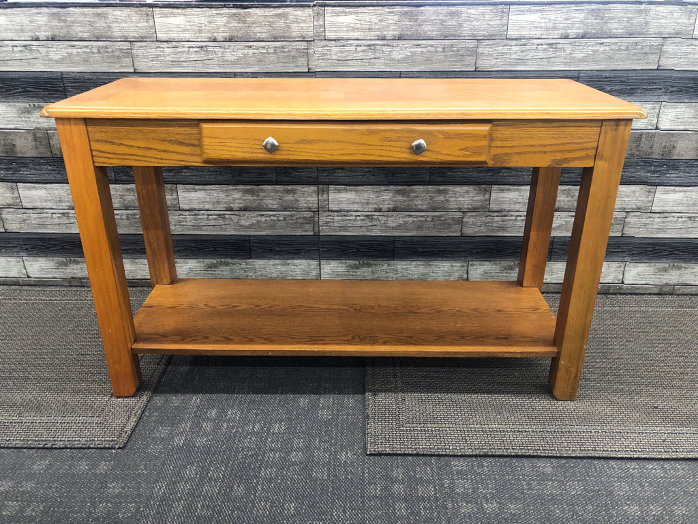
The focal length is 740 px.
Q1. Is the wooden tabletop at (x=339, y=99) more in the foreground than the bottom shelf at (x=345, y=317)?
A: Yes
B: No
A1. A

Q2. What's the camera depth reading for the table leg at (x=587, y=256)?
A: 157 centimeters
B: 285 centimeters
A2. A

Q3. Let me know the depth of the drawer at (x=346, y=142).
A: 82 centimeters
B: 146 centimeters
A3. B

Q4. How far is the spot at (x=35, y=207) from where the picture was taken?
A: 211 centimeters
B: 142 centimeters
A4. A

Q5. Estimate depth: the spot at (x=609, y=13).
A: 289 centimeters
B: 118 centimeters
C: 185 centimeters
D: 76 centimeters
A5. C

